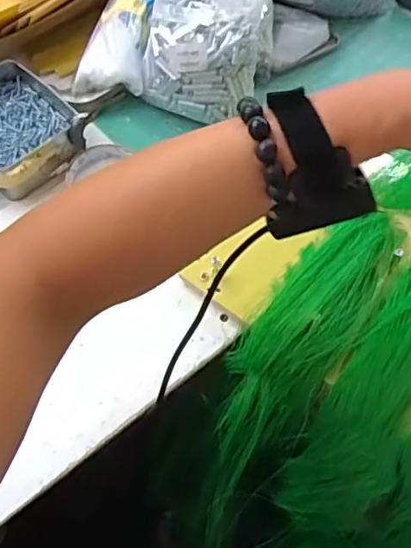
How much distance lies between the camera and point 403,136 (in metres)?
0.297

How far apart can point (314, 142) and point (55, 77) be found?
49.5 cm

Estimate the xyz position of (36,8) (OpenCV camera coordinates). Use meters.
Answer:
(-0.204, -0.321, 0.615)

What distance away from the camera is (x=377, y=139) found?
29.6 centimetres

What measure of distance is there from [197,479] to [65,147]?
366 mm

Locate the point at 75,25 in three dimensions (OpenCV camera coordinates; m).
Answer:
(-0.171, -0.326, 0.674)

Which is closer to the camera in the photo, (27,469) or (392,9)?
(27,469)

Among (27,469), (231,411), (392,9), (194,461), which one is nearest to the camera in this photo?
(27,469)

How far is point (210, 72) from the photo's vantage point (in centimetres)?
55.5

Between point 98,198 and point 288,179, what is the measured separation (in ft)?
0.343

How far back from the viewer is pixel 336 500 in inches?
19.15

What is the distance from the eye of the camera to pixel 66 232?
28.6 centimetres

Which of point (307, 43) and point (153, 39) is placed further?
point (307, 43)

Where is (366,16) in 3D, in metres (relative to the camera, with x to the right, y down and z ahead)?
(0.216, -0.346, 0.710)

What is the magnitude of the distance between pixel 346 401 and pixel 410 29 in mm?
516

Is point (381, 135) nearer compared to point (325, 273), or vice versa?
point (381, 135)

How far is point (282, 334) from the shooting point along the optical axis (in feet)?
1.534

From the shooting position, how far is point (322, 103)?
286 mm

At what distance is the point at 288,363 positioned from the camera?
0.471 metres

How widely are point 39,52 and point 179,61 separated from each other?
0.799ft

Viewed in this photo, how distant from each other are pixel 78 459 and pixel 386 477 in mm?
244

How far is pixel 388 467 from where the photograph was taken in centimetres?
45.2

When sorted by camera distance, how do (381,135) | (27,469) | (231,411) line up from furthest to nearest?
1. (231,411)
2. (27,469)
3. (381,135)
